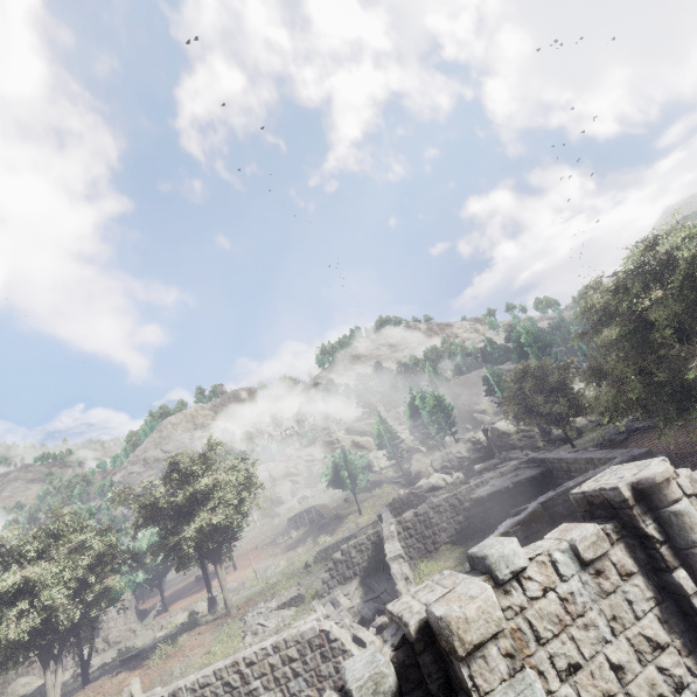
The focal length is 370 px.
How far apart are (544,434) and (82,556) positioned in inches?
1765

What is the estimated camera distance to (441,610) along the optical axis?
4.76 m

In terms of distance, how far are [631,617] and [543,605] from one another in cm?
144

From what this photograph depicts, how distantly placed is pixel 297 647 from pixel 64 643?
730 inches

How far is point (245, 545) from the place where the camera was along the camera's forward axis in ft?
215

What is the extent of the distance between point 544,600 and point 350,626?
12.4 metres

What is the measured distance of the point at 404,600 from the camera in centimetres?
613

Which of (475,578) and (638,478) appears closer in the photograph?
(475,578)

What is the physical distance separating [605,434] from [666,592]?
27.9 m

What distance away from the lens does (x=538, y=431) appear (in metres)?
44.9

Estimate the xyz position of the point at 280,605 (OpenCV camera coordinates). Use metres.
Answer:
(-3.80, 14.44, 21.06)

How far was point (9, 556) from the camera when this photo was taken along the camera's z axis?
20.3 m

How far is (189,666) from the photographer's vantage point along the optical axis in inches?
777

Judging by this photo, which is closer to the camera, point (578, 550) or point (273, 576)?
point (578, 550)

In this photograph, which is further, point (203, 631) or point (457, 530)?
point (203, 631)

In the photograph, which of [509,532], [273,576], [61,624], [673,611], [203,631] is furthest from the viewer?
[273,576]

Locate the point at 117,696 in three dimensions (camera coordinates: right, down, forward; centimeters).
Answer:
(-1223, 1844, 1986)

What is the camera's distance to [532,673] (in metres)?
4.42

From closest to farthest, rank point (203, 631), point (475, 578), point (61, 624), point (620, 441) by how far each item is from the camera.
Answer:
point (475, 578)
point (61, 624)
point (203, 631)
point (620, 441)

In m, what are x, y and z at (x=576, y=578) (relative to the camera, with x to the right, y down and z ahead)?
(3.62, 3.68, 6.02)

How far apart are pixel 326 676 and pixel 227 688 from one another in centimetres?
320

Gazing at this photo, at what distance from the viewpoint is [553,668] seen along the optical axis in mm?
5457

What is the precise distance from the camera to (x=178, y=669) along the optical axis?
1990 centimetres
